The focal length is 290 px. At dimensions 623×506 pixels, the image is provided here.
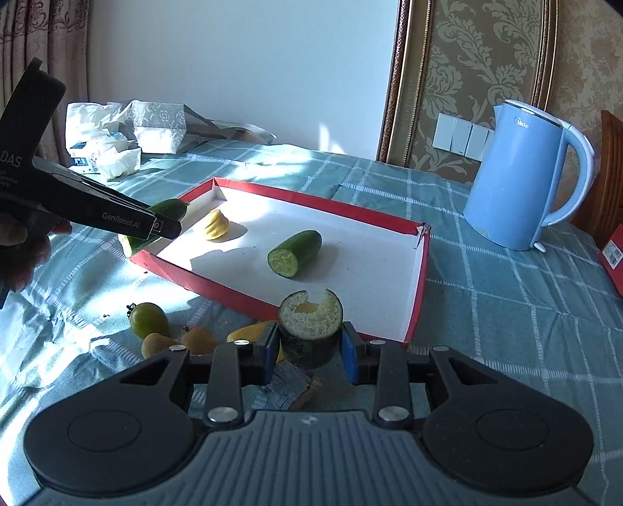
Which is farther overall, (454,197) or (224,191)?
(454,197)

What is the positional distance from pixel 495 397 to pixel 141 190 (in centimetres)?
54.2

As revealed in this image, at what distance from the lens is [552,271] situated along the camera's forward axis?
35.6 centimetres

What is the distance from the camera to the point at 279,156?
597 mm

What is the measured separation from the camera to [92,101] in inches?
34.51

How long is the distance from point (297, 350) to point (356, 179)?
44.9 centimetres

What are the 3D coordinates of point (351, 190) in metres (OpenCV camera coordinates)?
(0.072, -0.120, 0.490)

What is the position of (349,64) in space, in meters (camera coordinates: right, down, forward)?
(0.103, -0.495, 0.617)

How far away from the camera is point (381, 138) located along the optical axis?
652mm

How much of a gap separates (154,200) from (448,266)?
1.468 feet

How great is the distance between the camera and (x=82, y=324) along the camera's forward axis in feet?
0.714

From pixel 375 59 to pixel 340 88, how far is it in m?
0.126

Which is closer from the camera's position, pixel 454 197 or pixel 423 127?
pixel 454 197

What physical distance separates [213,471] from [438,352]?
2.84 inches

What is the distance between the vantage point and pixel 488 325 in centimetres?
26.7

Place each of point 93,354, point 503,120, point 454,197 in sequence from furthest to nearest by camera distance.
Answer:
point 454,197 > point 503,120 > point 93,354

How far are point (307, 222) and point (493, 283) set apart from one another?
26.2 cm

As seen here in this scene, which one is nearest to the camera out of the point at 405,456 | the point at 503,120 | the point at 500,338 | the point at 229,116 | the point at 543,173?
the point at 405,456

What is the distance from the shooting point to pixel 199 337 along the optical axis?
0.209 m

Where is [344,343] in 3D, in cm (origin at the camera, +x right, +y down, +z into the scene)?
(1.4, 3.5, 11.7)

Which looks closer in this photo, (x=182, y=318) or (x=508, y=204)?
(x=182, y=318)

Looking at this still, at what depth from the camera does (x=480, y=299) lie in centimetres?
29.6

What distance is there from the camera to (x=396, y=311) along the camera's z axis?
274 mm
